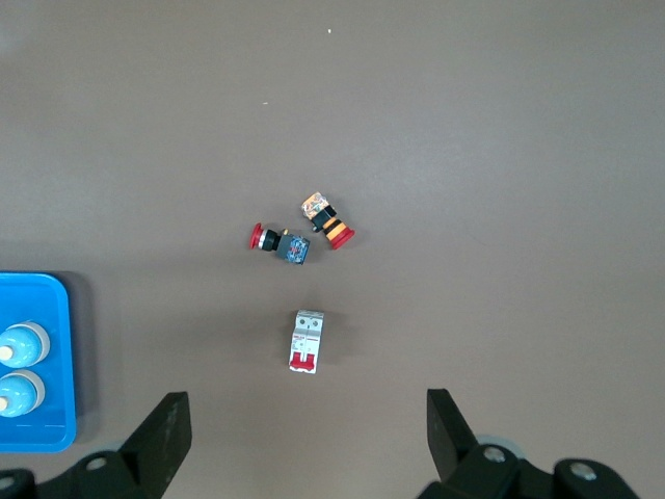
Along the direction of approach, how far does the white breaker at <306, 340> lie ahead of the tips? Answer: Around 345 mm
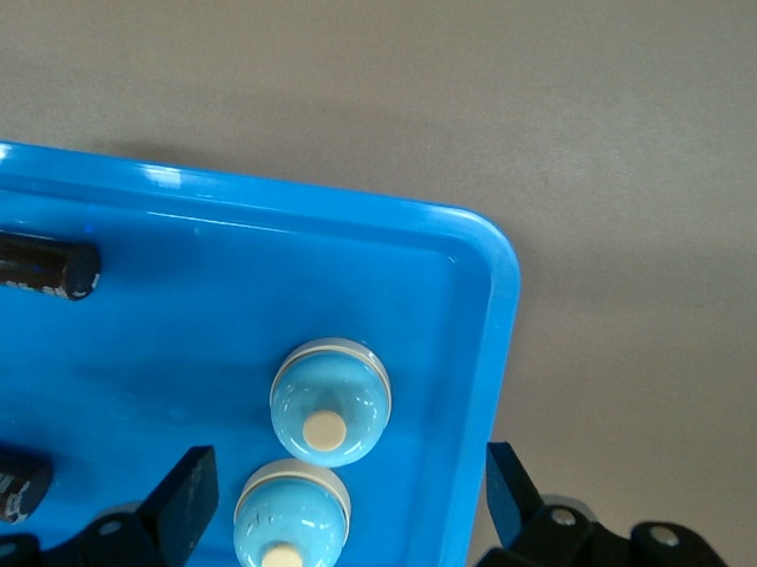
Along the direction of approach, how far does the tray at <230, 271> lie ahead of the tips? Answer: Around 83 mm
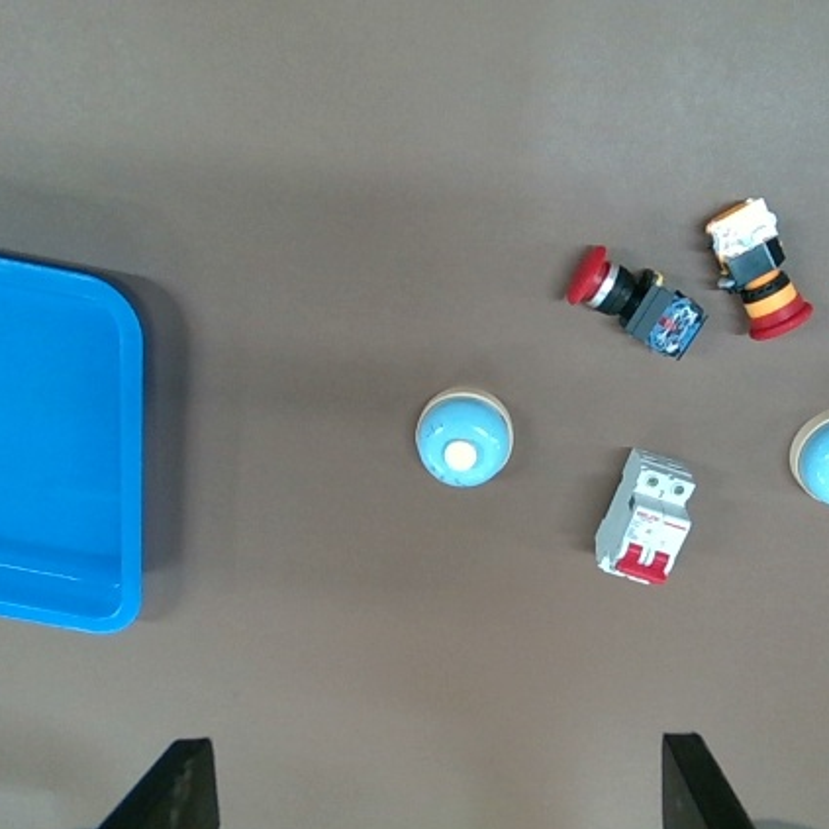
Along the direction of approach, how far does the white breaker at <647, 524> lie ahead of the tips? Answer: Around 299 mm
